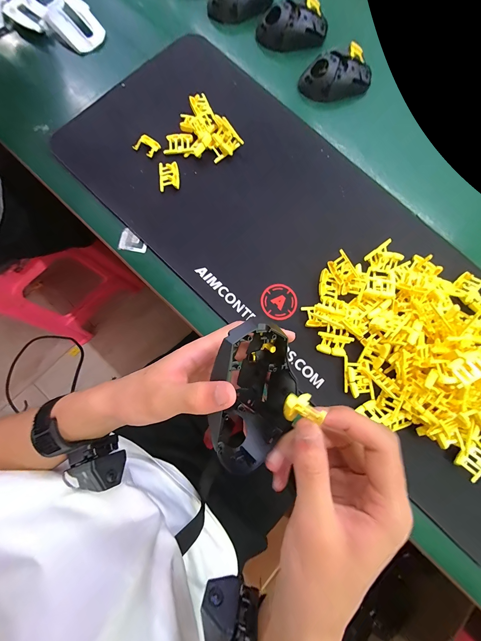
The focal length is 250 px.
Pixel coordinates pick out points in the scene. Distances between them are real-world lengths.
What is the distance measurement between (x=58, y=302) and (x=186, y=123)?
107.3cm

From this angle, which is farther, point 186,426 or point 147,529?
point 186,426

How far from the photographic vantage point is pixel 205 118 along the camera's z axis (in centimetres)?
35.8

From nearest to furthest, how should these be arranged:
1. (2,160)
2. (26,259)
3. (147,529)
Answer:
(147,529)
(2,160)
(26,259)

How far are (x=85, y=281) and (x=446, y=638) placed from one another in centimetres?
159.9

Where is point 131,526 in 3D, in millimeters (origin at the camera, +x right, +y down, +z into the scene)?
(-113, 213, 256)

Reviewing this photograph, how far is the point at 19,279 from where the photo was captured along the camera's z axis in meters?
0.621

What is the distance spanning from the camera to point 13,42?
1.335 ft

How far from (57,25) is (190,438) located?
0.679 metres

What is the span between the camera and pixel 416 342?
282mm

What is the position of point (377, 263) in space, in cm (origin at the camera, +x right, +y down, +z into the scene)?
(18.2, -7.5, 32.8)

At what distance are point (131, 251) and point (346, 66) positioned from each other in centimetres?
42.5

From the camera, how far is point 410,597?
0.646 m

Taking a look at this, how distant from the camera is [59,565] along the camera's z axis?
0.686 ft

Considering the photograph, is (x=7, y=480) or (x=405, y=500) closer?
(x=405, y=500)

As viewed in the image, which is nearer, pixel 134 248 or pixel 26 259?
pixel 134 248

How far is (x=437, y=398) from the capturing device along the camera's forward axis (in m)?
0.278

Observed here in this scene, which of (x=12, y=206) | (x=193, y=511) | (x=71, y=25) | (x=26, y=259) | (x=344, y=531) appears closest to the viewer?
(x=344, y=531)

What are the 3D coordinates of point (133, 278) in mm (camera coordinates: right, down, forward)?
(-396, -155, 914)

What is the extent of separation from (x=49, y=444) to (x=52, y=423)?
0.75 inches

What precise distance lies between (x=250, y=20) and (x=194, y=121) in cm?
25.2

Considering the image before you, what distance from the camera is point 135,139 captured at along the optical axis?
1.175 feet

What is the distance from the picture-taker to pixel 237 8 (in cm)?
40.9
